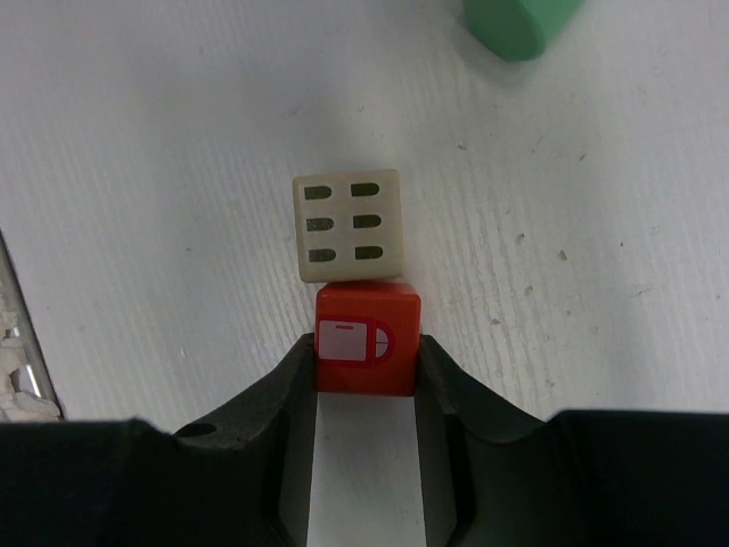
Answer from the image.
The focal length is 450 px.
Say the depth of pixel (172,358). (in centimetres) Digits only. 15.7
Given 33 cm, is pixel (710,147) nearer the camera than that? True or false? true
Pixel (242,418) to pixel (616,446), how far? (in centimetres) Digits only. 6.4
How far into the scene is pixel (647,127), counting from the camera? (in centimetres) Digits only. 14.6
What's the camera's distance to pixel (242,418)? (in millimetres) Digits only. 80
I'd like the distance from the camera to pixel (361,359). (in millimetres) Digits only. 124
